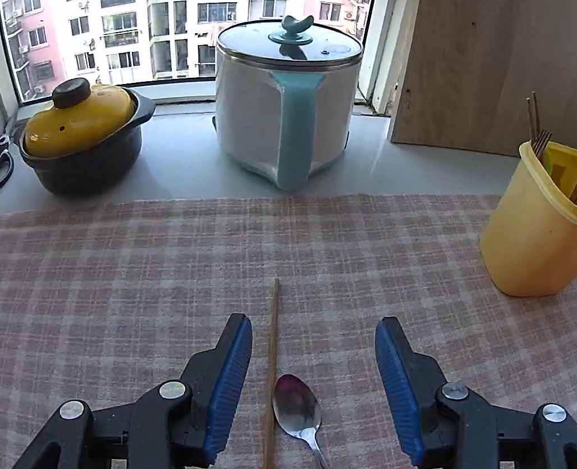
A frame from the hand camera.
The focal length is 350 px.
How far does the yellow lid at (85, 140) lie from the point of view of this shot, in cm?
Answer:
31.7
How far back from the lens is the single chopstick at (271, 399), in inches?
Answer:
9.7
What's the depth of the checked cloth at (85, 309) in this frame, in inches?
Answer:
11.0
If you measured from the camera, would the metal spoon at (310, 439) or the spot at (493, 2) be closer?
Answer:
metal spoon at (310, 439)
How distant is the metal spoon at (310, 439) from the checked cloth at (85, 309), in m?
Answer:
0.227
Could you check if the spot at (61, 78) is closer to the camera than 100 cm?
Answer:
Yes
